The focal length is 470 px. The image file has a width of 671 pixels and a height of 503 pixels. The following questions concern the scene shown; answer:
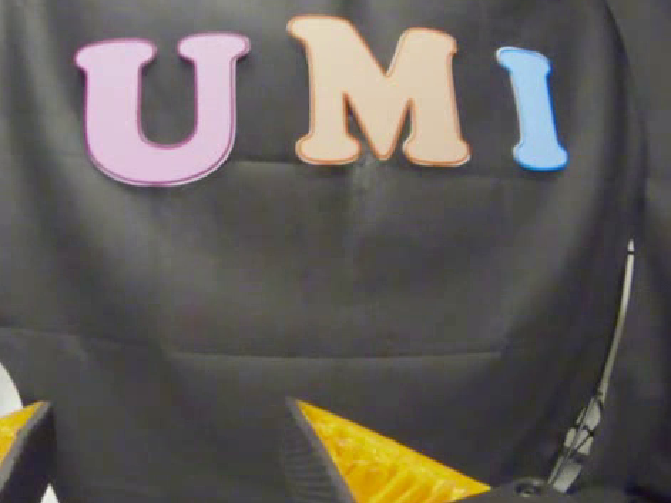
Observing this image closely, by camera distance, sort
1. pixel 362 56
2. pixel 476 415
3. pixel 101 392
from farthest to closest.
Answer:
pixel 476 415, pixel 362 56, pixel 101 392

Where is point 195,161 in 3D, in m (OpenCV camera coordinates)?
(-0.221, -0.167, 0.716)

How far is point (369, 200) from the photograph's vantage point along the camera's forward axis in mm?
784

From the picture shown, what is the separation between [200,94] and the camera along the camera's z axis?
0.706m

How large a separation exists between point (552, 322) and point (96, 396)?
0.896m

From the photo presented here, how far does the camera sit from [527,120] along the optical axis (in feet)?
2.846

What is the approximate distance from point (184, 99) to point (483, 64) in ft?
1.941

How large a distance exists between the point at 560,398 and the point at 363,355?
1.767ft

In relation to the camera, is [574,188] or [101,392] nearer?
[101,392]

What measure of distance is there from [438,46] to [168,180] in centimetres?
58.3

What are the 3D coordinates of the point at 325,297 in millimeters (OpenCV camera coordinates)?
(-14, 86, 776)

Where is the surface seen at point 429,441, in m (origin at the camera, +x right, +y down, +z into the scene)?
(0.211, 0.416, 0.842)

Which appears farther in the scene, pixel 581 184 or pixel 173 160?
pixel 581 184

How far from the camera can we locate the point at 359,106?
2.499 ft

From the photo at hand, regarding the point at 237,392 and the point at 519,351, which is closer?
the point at 237,392

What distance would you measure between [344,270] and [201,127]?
35.7cm

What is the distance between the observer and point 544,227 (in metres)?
0.882

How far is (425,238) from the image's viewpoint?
81.4 centimetres

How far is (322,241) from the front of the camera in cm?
77.0

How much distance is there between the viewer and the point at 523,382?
892 millimetres

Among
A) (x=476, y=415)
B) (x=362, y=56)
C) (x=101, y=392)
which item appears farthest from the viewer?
(x=476, y=415)

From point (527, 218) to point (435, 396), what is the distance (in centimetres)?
41.7

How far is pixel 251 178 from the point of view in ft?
2.418
